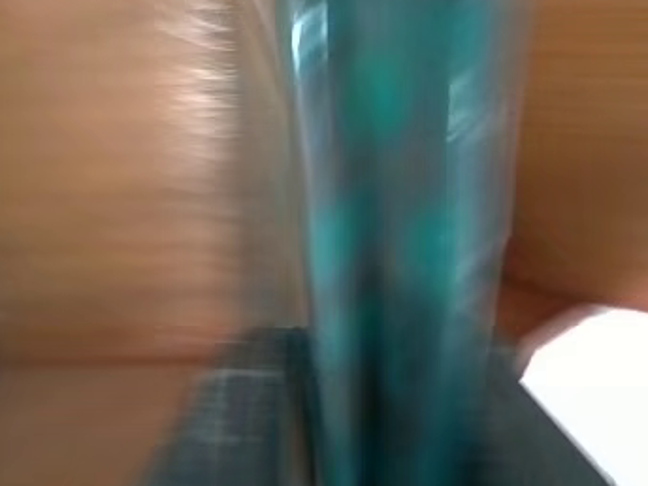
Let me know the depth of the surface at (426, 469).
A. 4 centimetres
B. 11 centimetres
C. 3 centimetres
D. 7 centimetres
D
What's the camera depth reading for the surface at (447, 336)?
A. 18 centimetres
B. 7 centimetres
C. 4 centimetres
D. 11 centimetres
B
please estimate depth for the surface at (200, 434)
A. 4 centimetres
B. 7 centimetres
B
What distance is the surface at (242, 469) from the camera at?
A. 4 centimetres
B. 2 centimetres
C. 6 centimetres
C
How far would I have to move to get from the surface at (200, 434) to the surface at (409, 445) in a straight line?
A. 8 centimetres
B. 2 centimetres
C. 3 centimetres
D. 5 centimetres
B
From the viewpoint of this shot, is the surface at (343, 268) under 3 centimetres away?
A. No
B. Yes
A
